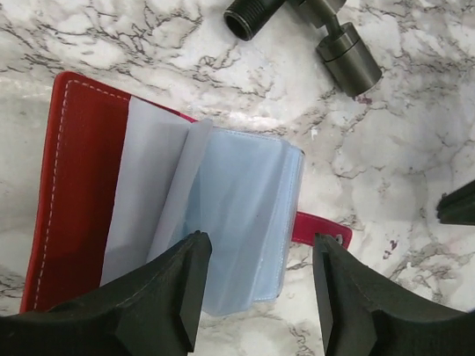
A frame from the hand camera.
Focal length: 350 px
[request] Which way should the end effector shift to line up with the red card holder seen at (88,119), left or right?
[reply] left
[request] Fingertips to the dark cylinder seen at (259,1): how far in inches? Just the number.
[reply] 5.1
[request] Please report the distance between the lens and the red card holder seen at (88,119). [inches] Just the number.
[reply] 4.9
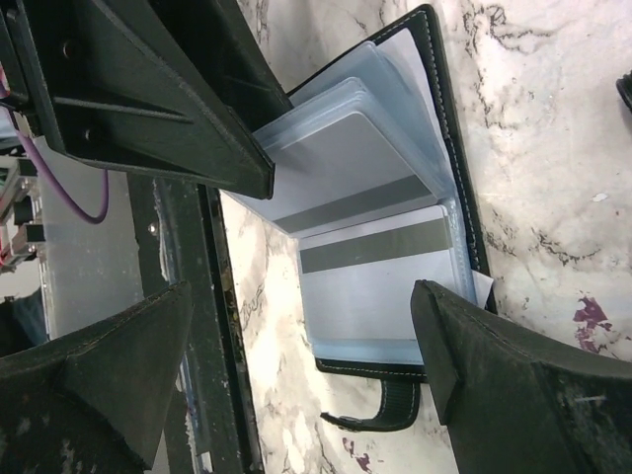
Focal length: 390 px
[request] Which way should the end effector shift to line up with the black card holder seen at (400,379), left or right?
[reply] right
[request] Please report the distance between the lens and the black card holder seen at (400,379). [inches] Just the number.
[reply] 7.0
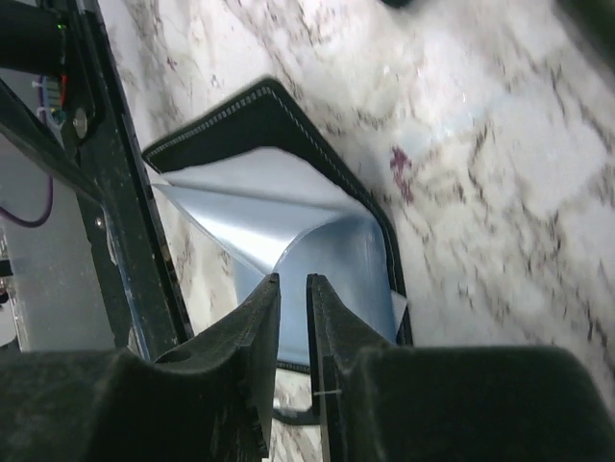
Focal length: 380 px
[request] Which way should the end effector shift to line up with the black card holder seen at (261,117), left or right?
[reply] left
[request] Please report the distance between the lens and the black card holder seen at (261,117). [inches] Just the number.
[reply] 5.6
